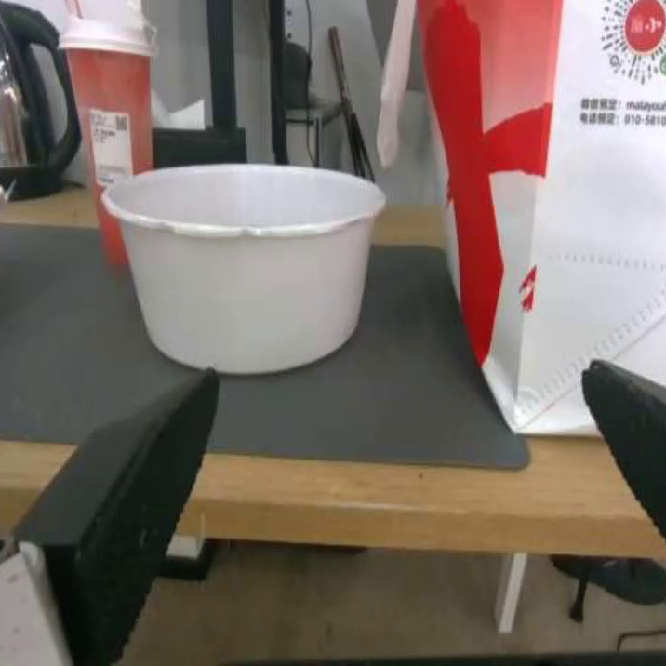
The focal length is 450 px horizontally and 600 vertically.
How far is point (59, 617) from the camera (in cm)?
7.0
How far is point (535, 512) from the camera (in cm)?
24.7
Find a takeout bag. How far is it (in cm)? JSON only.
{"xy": [642, 202], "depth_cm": 26.4}
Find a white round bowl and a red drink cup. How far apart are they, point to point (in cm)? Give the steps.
White round bowl: at (246, 261), depth ≈ 30.1 cm
Red drink cup: at (109, 108), depth ≈ 46.4 cm
Offset across the image ≈ 23.3 cm
Depth offset = 46.4 - 30.1 = 16.3 cm
Total distance = √(offset across the image² + depth offset²) = √(23.3² + 16.3²) = 28.4 cm
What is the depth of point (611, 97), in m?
0.259
